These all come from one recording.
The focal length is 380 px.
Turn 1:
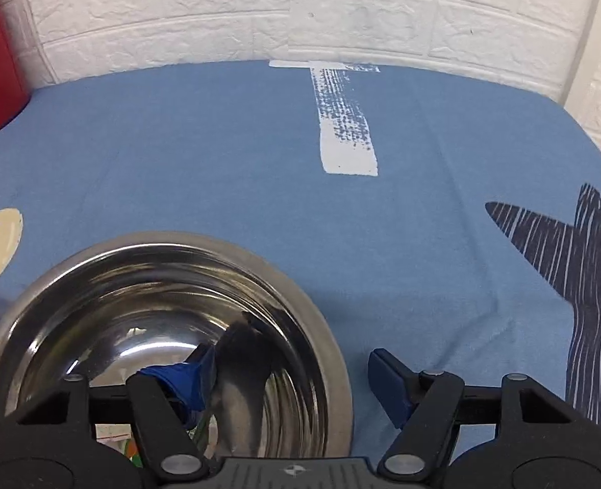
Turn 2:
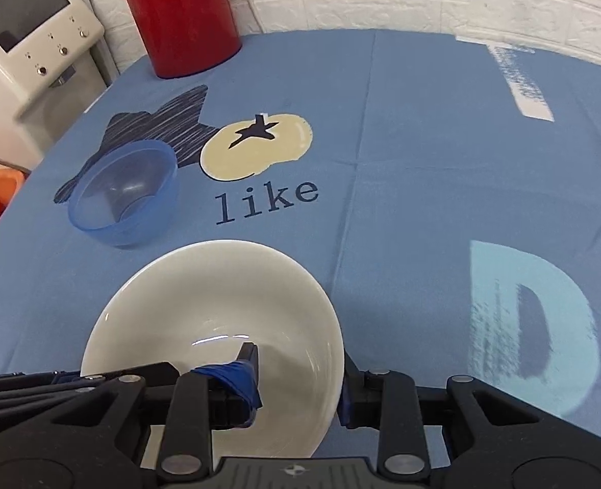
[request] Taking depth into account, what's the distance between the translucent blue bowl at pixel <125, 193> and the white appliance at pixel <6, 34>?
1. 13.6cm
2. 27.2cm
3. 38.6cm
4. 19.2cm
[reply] 3
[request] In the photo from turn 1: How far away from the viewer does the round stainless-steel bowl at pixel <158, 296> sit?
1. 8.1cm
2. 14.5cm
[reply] 2
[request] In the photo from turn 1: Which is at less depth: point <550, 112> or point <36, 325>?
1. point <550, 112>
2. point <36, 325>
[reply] 2
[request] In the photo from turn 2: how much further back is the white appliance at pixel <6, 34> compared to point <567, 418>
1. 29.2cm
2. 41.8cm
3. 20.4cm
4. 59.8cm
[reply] 3
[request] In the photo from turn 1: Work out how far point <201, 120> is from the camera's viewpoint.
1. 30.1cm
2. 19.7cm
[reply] 1
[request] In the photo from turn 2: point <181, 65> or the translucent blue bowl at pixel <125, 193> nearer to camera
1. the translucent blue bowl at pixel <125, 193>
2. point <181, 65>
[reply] 1
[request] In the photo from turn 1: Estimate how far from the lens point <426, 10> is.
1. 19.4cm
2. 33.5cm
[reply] 2
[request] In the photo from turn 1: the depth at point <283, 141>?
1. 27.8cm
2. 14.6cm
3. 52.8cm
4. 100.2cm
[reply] 1
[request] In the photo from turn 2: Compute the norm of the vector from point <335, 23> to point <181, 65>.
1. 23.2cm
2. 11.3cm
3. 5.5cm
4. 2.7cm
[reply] 1
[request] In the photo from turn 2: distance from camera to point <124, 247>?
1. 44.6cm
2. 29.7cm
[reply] 2
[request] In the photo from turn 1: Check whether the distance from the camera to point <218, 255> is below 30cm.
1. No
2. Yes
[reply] 2
